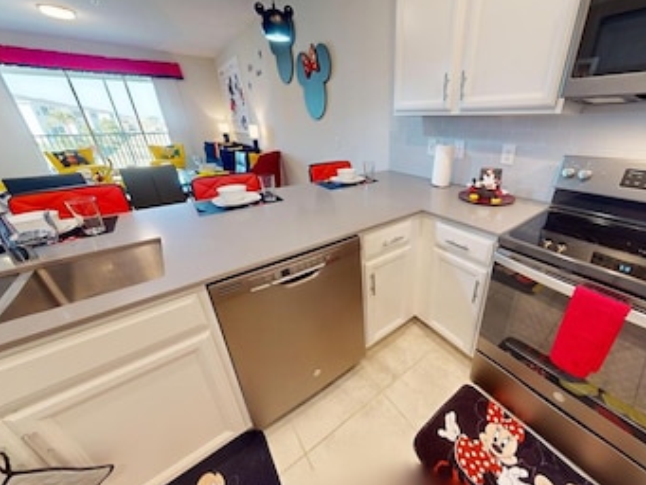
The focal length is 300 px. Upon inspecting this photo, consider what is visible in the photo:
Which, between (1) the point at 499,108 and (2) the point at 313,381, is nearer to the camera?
(1) the point at 499,108

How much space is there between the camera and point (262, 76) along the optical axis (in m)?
3.68

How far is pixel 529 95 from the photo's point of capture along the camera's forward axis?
1007mm

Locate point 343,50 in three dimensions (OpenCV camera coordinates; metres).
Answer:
(0.24, -1.46, 2.22)

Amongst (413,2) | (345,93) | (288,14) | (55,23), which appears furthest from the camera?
(55,23)

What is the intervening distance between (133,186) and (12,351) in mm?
1965

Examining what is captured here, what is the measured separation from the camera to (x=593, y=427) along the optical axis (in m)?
0.89

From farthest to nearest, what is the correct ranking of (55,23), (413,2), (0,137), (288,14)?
1. (0,137)
2. (55,23)
3. (288,14)
4. (413,2)

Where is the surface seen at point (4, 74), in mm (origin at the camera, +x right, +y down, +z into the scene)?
(-3912, -2259, 4909)

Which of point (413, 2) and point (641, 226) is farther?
point (413, 2)

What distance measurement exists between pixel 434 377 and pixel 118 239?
1493 millimetres

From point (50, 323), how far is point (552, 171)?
1.83 metres

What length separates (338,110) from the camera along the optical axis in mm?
2471

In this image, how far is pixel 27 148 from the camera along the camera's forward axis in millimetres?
5191

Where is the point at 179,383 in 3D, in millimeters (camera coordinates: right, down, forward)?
(-401, 436, 1110)

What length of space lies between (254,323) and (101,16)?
4.25m

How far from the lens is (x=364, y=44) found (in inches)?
79.6

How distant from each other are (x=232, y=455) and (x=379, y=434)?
0.59 metres

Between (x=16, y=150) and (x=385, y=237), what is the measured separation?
5883 mm

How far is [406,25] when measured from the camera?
4.72ft

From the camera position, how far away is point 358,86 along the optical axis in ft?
7.16

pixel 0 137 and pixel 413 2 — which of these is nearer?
pixel 413 2

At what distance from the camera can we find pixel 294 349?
1.27 meters
